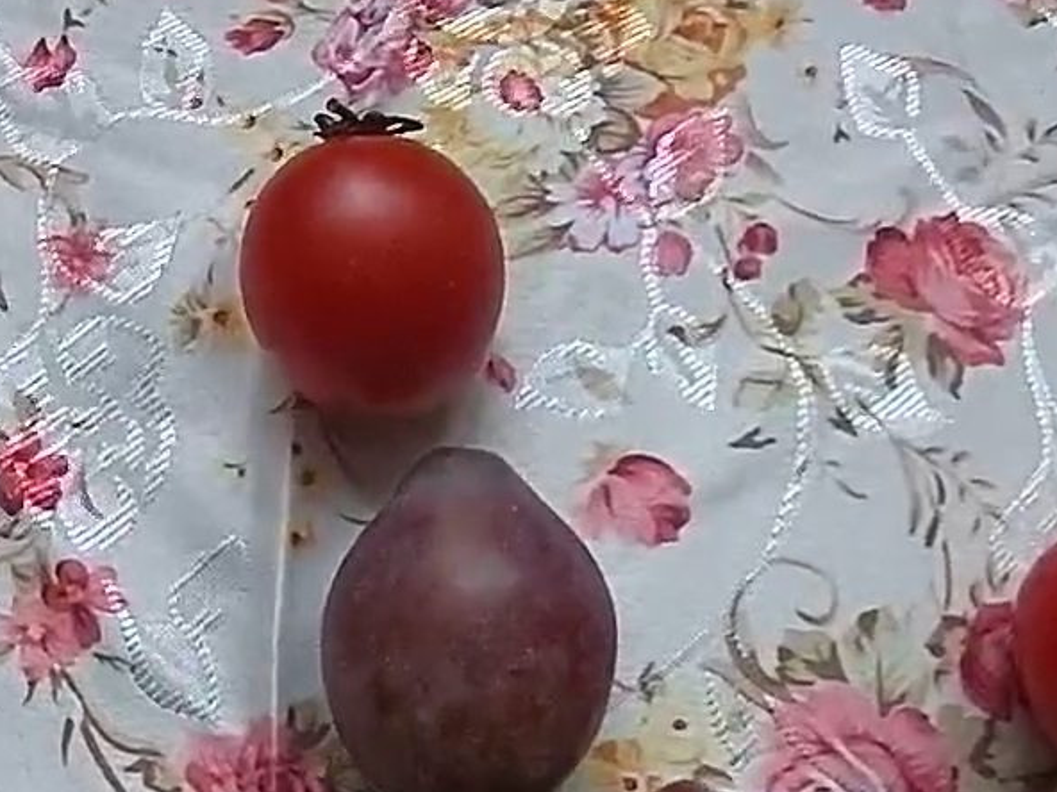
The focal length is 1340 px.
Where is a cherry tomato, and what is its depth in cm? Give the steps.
Position in the image: (374, 273)
Edges: (271, 177), (475, 371)
Size in pixels = sqrt((475 - 271)**2 + (371 - 177)**2) = 282 px
Real size ~ 3.5 cm
Distance from the camera = focal length * real size / size in pixels = 1340 * 3.5 / 282 = 16.6 cm
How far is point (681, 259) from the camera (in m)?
0.18
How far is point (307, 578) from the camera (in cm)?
16.8
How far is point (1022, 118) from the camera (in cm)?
20.0
